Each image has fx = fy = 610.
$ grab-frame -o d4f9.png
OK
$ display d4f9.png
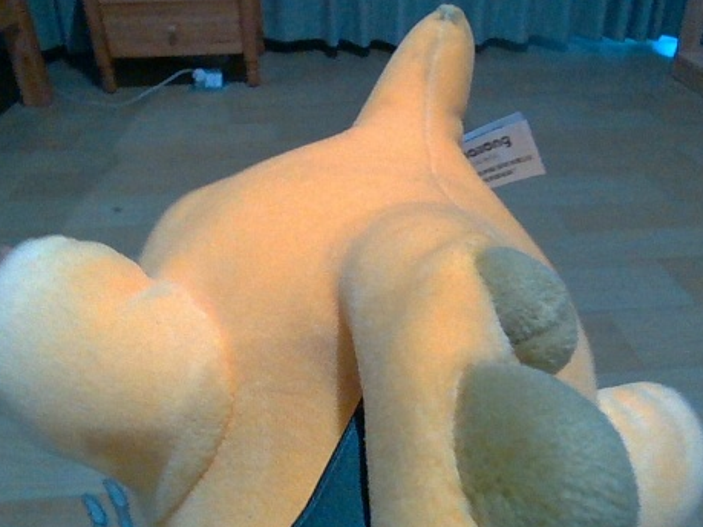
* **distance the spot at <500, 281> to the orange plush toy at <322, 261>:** 51 millimetres
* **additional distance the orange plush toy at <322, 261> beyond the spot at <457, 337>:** 52 millimetres
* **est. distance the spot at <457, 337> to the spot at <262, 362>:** 60 millimetres
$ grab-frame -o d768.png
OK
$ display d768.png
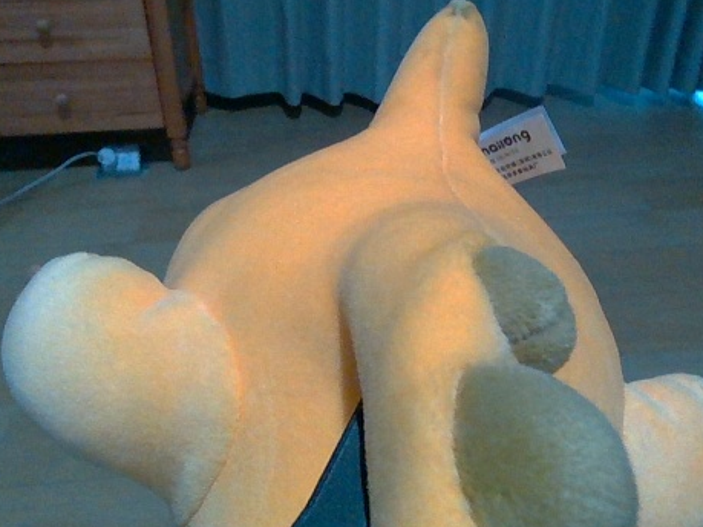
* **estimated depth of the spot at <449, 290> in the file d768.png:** 68 millimetres
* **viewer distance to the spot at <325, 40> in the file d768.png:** 1533 millimetres
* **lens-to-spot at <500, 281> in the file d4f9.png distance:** 77 millimetres
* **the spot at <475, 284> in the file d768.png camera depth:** 67 millimetres
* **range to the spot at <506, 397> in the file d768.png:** 61 millimetres
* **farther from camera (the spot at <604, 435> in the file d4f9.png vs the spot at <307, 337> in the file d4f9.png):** The spot at <307, 337> in the file d4f9.png
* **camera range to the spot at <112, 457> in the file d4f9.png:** 122 millimetres
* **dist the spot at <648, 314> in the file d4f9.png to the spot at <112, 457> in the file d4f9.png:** 935 millimetres
